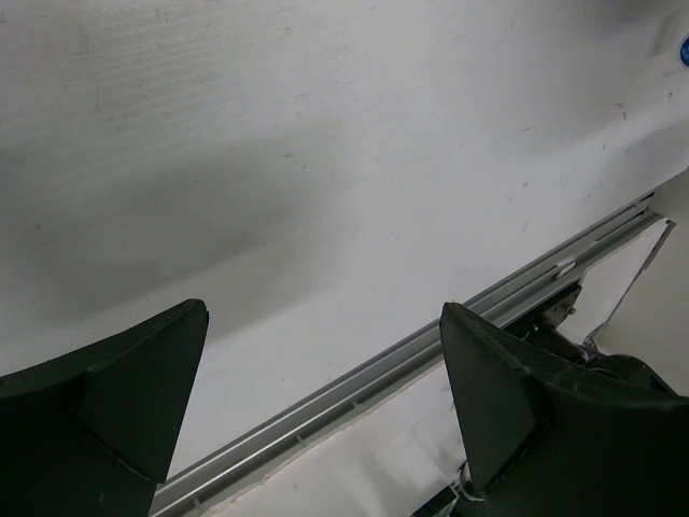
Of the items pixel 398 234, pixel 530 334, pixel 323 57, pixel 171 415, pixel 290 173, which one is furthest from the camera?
pixel 530 334

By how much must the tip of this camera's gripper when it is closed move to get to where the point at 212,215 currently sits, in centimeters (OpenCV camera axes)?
(-4.8, -3.7, 3.4)

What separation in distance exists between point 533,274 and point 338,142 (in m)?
0.328

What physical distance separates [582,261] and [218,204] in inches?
20.19

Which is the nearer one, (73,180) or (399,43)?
(73,180)

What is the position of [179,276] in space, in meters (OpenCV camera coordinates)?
(-0.071, 0.006, 0.191)

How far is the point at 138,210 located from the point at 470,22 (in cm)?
17.5

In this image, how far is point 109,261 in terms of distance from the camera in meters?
0.168

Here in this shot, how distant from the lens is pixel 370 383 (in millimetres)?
387

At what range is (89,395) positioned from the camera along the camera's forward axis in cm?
8.1

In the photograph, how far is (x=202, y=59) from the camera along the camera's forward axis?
146 millimetres

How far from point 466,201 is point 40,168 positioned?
0.239 meters

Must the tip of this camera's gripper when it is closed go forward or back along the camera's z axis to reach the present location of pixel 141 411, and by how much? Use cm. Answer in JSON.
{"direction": "back", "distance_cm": 4.7}

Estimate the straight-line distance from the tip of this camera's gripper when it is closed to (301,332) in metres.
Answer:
0.122

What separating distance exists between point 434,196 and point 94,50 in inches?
7.64

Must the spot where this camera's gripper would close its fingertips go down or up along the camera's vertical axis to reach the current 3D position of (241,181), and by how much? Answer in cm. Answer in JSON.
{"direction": "up", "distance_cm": 5.2}

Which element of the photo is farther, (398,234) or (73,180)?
(398,234)

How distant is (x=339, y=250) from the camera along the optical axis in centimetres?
24.3

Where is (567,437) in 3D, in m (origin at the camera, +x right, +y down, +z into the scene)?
(0.037, 0.028, 0.068)

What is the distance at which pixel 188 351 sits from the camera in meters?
0.134

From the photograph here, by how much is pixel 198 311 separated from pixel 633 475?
124 millimetres

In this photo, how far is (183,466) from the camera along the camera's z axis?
0.279 meters

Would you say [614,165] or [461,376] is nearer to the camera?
[461,376]

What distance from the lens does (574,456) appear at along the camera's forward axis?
2.58 inches

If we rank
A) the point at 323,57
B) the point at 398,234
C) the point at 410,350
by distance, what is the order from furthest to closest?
the point at 410,350
the point at 398,234
the point at 323,57

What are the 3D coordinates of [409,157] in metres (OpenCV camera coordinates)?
(0.040, -0.057, 0.231)

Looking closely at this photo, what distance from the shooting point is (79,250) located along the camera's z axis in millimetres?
159
